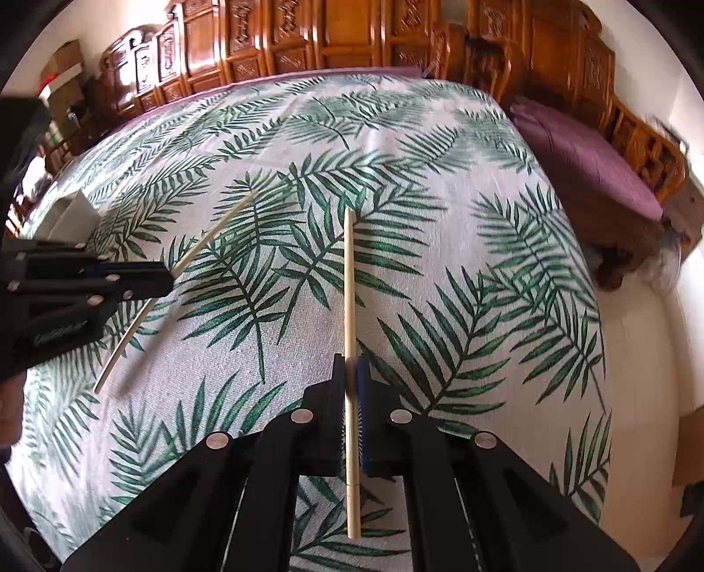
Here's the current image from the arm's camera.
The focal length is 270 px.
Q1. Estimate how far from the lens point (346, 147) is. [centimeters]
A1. 22.9 cm

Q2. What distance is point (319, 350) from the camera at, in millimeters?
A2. 134 mm

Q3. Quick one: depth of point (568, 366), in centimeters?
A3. 11.9 cm

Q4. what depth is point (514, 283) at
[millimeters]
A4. 149 mm

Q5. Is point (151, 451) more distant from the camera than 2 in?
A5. yes

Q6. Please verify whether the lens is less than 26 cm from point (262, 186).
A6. yes

